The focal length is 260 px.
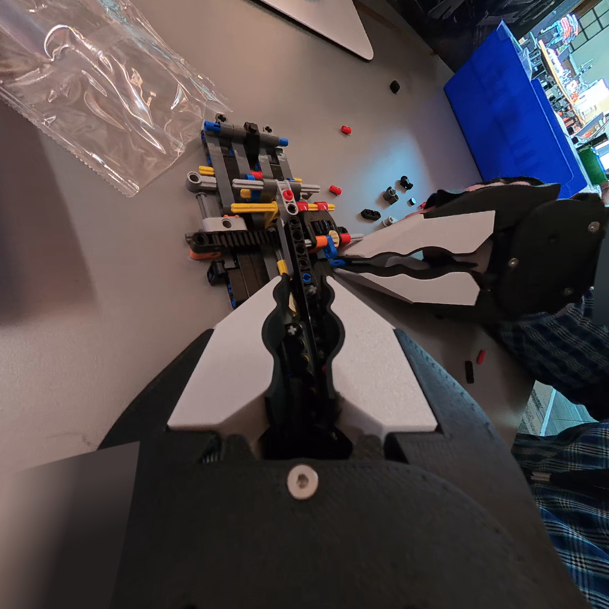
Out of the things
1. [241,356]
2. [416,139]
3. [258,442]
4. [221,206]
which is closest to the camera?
[241,356]

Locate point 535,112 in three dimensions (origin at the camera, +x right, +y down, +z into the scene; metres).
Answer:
(0.357, -0.296, 0.395)

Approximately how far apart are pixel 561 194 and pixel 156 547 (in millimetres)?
718

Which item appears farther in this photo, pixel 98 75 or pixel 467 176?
pixel 467 176

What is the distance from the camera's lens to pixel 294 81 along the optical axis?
232 mm

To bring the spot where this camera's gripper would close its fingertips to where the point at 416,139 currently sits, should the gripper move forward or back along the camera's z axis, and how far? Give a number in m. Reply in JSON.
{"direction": "forward", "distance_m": 0.202}

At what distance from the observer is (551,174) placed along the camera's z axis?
0.398 meters

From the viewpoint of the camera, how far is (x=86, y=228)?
115mm

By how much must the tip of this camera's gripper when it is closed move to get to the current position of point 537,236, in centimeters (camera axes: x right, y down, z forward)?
(14.1, -2.6, 0.3)

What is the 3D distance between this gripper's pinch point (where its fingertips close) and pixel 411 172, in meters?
0.260

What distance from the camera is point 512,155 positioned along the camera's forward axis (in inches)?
17.00

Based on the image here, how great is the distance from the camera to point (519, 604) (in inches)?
1.43

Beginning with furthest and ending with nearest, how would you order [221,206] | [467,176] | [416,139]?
1. [467,176]
2. [416,139]
3. [221,206]

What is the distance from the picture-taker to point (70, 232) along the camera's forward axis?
0.366 ft

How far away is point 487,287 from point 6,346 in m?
0.250

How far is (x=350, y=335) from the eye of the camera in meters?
0.091

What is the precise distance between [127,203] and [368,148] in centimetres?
24.4

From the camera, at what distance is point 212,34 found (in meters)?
0.189

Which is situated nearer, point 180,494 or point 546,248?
point 180,494

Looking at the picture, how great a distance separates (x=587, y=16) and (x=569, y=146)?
6862 millimetres

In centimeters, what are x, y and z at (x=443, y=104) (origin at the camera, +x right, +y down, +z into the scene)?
(25.2, -36.2, 46.3)

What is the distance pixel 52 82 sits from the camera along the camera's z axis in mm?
121

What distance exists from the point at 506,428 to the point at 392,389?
12.20 inches

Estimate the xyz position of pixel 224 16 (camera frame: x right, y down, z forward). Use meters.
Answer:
(-0.063, -0.227, 0.202)

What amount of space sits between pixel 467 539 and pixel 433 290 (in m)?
0.159

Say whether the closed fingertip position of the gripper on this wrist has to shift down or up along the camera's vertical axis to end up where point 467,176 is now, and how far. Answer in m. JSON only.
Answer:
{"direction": "up", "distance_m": 0.202}
